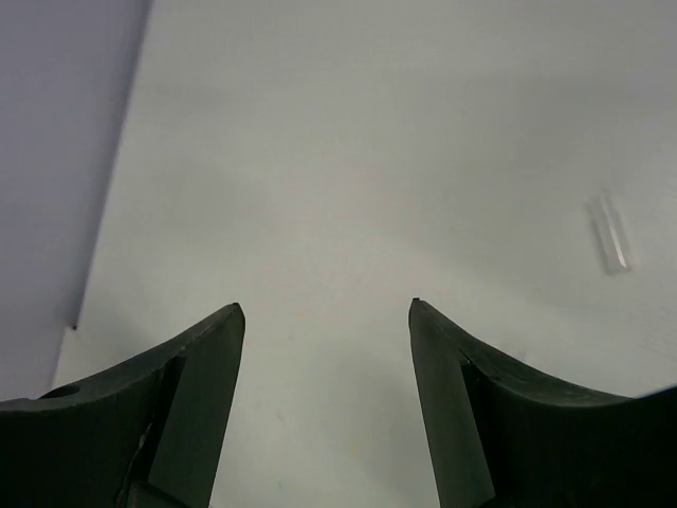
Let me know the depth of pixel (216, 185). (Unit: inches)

18 inches

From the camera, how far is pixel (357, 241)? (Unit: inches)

13 inches

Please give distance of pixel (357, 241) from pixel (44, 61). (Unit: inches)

20 inches

